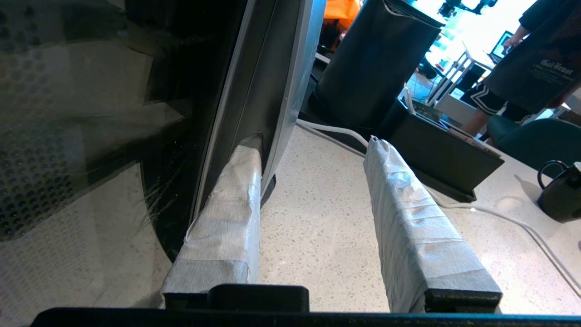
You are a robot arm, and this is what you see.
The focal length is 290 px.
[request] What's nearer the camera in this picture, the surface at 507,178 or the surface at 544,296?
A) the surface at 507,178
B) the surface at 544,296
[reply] B
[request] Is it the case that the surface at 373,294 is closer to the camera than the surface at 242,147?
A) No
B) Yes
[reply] A
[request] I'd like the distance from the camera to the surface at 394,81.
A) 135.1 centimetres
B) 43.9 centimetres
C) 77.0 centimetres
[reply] B
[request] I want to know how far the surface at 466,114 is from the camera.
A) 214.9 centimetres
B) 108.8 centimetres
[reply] A
